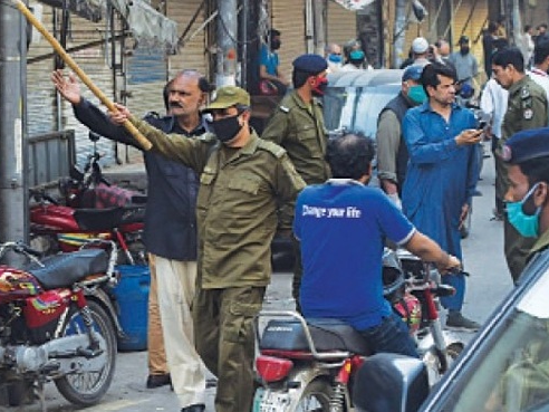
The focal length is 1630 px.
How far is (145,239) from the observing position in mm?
8569

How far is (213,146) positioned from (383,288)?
1.03m

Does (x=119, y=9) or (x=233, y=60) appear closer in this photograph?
(x=119, y=9)

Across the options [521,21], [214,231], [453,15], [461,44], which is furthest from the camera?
[521,21]

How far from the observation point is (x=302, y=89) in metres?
9.48

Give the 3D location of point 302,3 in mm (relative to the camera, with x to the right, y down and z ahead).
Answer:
(474, -3363, 27137)

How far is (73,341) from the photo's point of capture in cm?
836

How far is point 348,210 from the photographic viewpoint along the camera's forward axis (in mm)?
6456

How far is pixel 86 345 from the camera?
849 cm

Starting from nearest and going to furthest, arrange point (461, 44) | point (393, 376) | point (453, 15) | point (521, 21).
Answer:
point (393, 376), point (461, 44), point (453, 15), point (521, 21)

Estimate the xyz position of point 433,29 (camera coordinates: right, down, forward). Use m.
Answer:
(3.59, -3.98, 36.72)

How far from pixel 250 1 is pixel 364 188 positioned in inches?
561

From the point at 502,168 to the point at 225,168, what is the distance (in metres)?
6.89

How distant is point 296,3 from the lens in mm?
26936

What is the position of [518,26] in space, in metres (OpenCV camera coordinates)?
(6.18, -4.56, 41.23)

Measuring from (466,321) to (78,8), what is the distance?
10.5 ft

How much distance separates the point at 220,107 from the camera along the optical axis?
7080 mm

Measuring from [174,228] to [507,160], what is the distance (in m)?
2.61

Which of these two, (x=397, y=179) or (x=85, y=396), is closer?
(x=85, y=396)

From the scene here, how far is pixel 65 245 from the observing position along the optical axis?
428 inches

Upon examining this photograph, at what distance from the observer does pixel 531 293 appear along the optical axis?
4.30 metres

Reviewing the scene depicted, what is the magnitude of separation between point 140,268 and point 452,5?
27965mm

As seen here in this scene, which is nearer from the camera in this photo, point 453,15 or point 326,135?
point 326,135
